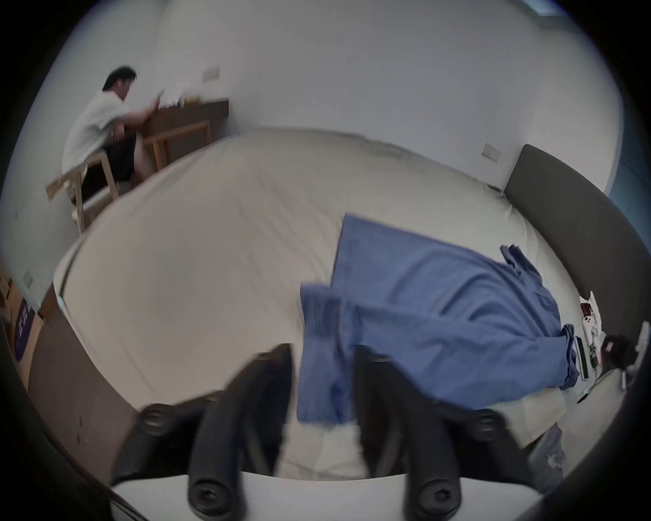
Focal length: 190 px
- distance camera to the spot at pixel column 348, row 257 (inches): 12
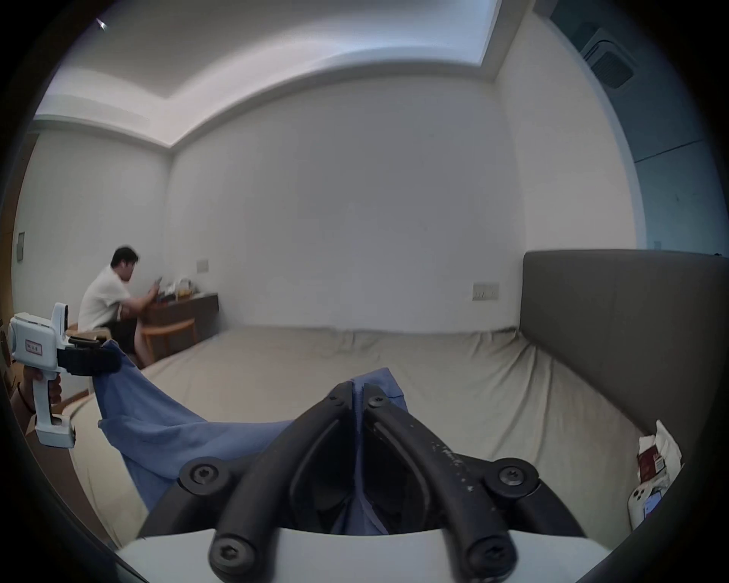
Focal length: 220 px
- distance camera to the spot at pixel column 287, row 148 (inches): 50
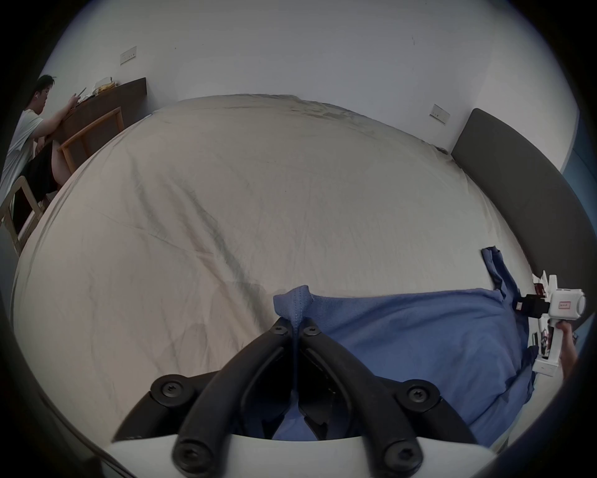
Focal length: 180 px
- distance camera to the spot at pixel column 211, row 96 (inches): 29
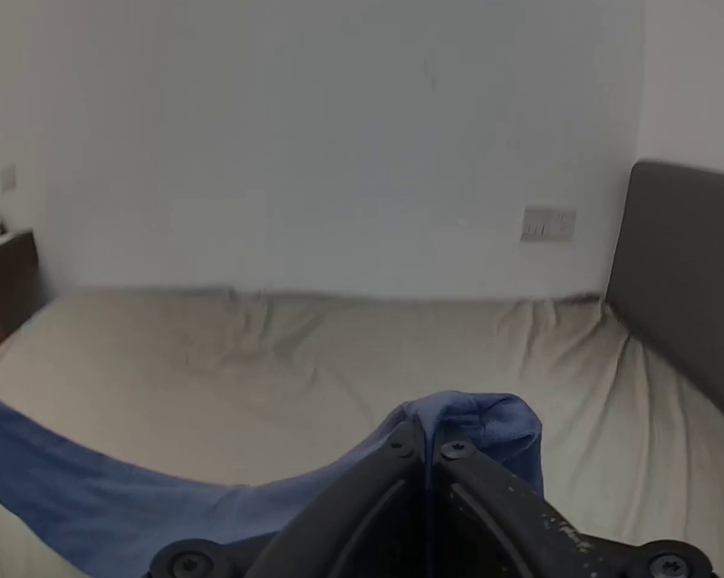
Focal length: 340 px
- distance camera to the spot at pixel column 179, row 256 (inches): 40
